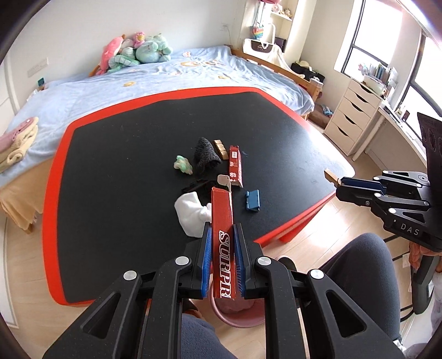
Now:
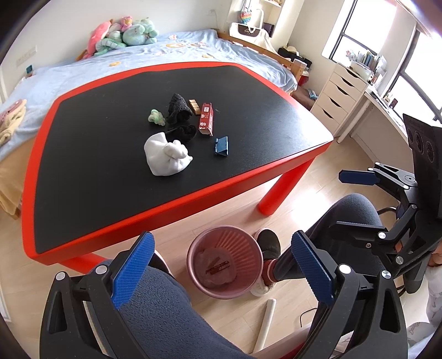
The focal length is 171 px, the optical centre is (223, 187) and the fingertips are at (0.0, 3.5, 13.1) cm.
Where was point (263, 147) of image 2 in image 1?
[292, 196]
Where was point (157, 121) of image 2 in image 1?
[184, 170]
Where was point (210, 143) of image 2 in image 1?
[240, 195]
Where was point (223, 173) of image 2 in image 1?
[256, 231]
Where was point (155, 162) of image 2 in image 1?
[188, 225]
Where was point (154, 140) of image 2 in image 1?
[186, 201]
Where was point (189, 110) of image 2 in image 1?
[217, 158]
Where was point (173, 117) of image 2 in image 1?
[202, 167]
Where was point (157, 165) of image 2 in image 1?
[192, 229]
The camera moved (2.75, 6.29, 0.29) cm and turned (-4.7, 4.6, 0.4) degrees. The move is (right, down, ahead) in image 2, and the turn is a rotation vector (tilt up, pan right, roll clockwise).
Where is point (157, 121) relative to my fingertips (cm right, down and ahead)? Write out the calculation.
Same point in image 1: (184, 170)
Lens distortion: too large to triangulate
Estimated depth ≈ 26.2 cm
Right of the camera ≈ -11.4 cm
Down from the camera ≈ -11.2 cm
Offset = (right, down, depth) − fingertips = (-11.4, -11.2, 26.2) − (0.0, 3.5, 13.1) = (-11.4, -14.7, 13.1) cm
If I closed now, would that point be between the fingertips? no
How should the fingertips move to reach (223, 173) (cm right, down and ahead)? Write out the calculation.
Same point in image 1: (256, 231)
Lens distortion: small
With the camera's turn undone = (256, 231) rotated by (4.7, -4.6, -0.4) degrees = (242, 216)
Parallax in y = 216 − 173 = 43 px
Pixels from centre = 216 − 187 = 29 px
Depth = (focal length × move down − pixels from centre × move ahead) / parallax = (171 × 6.29 − 29 × 0.29) / 43 = (1075.59 − 8.41) / 43 = 1067.18 / 43 = 24.8 cm
Right of the camera ≈ 0.1 cm
Down from the camera ≈ -1.9 cm
Offset = (right, down, depth) − fingertips = (0.1, -1.9, 24.8) − (0.0, 3.5, 13.1) = (0.1, -5.4, 11.7) cm
If I closed now, would that point be between the fingertips? no
